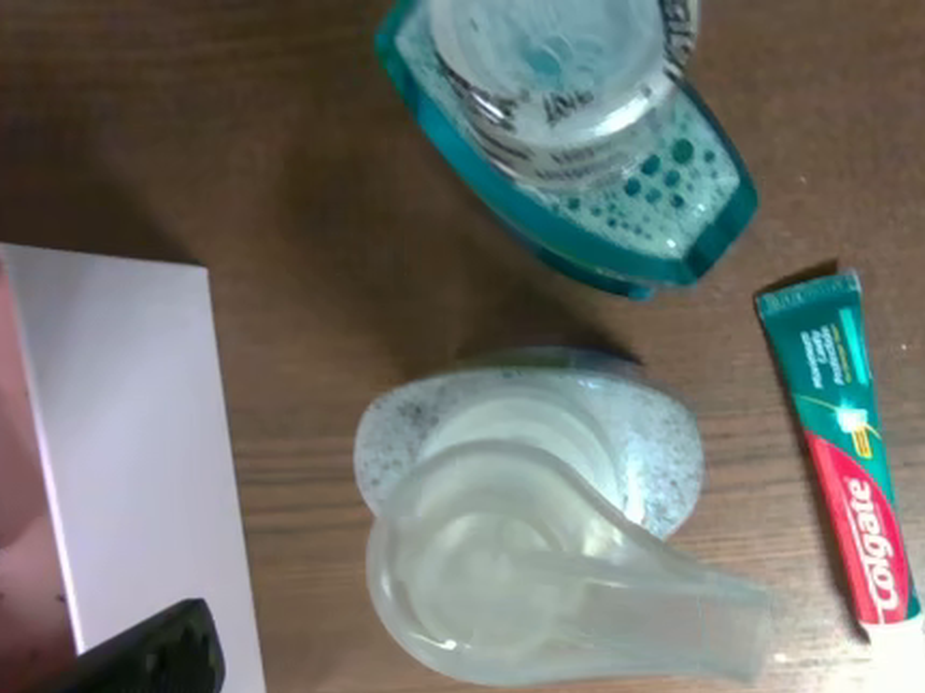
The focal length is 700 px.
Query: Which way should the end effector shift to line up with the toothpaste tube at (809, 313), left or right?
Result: right
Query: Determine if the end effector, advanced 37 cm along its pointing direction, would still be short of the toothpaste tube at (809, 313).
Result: no
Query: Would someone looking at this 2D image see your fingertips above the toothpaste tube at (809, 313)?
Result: no
